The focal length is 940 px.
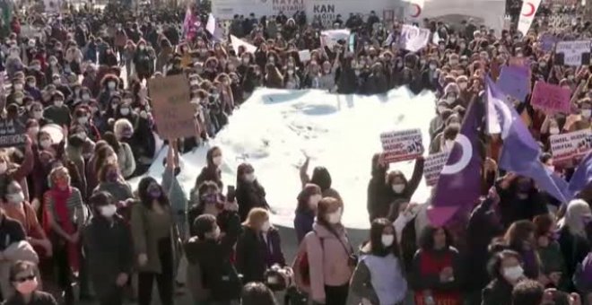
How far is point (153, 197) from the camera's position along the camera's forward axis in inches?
301

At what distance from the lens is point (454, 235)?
725 centimetres

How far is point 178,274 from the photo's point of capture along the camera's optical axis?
905 cm

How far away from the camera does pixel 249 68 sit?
1883 centimetres

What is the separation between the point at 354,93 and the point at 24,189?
1167 centimetres

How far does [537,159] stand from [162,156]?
5066mm

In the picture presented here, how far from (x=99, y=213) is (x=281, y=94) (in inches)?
424

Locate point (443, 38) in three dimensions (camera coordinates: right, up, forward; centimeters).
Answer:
(413, 320, 2634)

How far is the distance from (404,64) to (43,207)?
13.4m

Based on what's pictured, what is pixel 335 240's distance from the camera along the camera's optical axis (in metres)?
7.08

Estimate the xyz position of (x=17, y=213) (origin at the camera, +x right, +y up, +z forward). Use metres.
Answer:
(-2.29, -0.50, 7.75)

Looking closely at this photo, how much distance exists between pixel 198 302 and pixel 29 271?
159cm

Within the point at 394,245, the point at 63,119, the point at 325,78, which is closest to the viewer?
the point at 394,245

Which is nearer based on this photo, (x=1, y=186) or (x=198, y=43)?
(x=1, y=186)

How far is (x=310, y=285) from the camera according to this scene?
716cm

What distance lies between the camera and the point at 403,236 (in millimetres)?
7617

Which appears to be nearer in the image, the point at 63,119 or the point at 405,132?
the point at 405,132

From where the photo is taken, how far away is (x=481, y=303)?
22.2 feet

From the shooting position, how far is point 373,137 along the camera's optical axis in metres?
14.5

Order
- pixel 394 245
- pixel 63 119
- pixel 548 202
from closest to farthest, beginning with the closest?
pixel 394 245 < pixel 548 202 < pixel 63 119

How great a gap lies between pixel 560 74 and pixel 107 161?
10488 millimetres

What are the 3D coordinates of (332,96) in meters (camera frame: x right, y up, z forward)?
(0.72, 1.11, 18.67)
